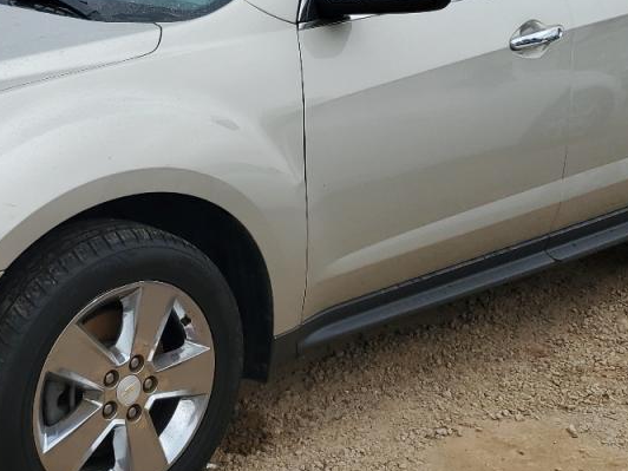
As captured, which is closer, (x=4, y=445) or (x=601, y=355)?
(x=4, y=445)

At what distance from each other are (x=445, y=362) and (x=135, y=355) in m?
1.57

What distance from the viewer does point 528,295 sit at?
4.72 m

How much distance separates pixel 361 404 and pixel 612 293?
4.93ft

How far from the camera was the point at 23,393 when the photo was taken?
252 centimetres

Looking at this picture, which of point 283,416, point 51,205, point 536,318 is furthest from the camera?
point 536,318

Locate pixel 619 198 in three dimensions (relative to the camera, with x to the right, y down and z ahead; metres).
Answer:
(1.03, -0.13, 4.14)

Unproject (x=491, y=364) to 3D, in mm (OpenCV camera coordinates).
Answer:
(591, 431, 4087)

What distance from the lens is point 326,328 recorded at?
129 inches

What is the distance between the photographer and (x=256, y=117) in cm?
290

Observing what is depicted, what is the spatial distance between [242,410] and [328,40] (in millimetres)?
1210

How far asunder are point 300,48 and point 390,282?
0.77 meters

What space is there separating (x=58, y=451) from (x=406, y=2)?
1375mm

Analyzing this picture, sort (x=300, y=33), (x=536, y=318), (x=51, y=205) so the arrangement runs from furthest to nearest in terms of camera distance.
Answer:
(x=536, y=318)
(x=300, y=33)
(x=51, y=205)

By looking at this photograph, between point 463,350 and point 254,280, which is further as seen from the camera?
point 463,350

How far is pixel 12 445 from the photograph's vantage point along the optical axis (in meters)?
2.54

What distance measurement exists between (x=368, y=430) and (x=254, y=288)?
73 cm

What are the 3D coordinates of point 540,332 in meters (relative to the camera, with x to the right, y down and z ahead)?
(0.81, 0.35, 4.38)

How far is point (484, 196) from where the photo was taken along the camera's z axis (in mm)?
3556

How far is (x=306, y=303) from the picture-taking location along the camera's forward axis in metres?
3.17

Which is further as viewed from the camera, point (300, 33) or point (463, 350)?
point (463, 350)

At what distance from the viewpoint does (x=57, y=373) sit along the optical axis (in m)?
2.62

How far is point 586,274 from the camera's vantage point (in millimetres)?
5010
